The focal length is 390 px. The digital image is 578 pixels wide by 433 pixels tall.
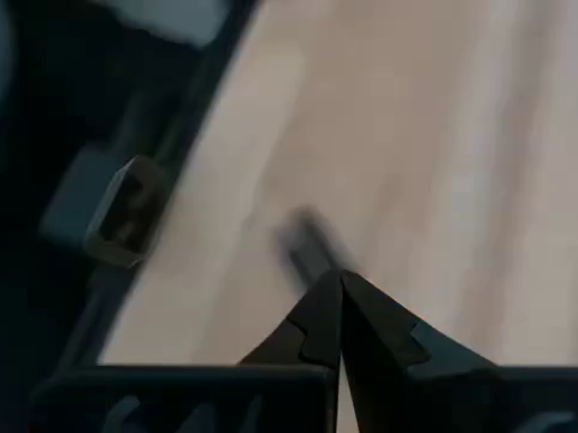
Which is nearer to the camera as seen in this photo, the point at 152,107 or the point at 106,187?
the point at 106,187

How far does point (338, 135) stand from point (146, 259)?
0.124 meters

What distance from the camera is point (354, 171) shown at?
212 millimetres

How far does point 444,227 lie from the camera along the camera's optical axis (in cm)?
19.9

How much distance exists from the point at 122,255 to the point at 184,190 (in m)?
0.050

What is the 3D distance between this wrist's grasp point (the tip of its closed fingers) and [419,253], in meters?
0.103

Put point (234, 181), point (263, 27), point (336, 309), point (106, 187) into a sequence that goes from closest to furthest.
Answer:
point (336, 309) < point (106, 187) < point (234, 181) < point (263, 27)

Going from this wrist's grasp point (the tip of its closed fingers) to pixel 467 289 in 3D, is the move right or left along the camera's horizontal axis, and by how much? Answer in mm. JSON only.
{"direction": "right", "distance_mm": 75}

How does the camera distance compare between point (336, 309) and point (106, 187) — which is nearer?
point (336, 309)

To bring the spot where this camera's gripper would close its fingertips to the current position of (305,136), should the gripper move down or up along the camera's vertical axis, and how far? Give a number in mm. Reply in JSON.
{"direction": "up", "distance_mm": 64}

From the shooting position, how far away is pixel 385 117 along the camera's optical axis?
0.219 meters

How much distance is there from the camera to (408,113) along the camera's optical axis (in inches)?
8.61

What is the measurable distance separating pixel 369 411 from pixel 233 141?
0.572 ft

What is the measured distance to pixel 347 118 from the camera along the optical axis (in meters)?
0.221

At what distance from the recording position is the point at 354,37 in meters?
0.235

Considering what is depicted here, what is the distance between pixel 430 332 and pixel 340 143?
0.161m

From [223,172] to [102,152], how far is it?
0.065 metres

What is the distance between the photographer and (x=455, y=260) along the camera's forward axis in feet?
0.638

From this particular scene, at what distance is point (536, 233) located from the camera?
19.5 centimetres

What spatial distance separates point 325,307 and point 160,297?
0.143 metres

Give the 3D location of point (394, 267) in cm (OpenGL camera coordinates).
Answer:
(5.3, -2.6, -19.6)

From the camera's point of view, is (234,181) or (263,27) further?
(263,27)

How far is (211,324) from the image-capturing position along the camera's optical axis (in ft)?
0.640

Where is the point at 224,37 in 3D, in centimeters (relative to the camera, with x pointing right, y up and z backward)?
(-4.0, 11.1, -24.2)

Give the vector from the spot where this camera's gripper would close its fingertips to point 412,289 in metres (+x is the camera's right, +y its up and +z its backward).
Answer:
(0.048, -0.018, -0.084)

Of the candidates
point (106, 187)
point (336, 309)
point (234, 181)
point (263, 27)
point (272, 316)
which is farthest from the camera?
point (263, 27)

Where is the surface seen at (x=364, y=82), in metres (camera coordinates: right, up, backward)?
(0.044, 0.079, -0.226)
